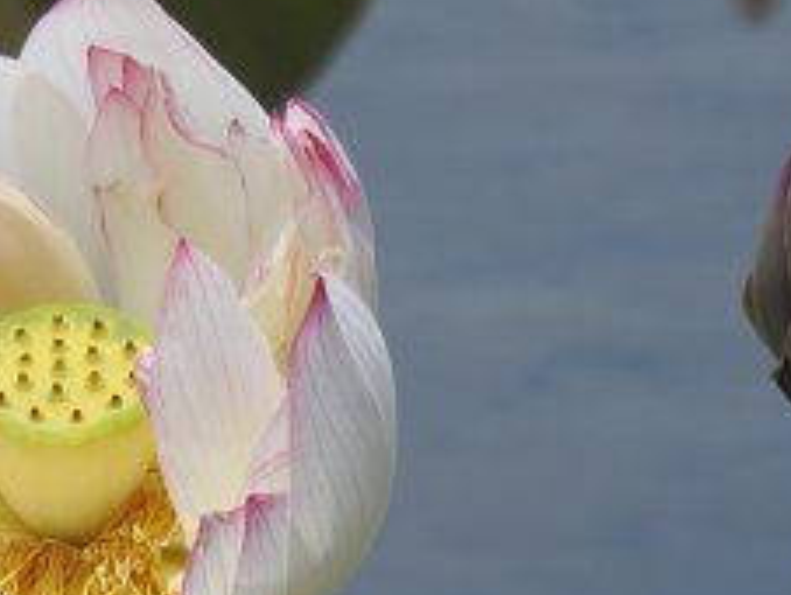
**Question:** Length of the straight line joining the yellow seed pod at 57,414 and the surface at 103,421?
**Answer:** 0.4 inches.

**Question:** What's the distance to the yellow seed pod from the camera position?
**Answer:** 42.4 inches.

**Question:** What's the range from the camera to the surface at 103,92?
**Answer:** 43.0 inches.

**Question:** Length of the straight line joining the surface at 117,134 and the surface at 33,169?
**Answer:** 1.3 inches.

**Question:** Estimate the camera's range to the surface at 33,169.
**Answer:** 44.2 inches.

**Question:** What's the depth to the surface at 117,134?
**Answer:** 43.1 inches.

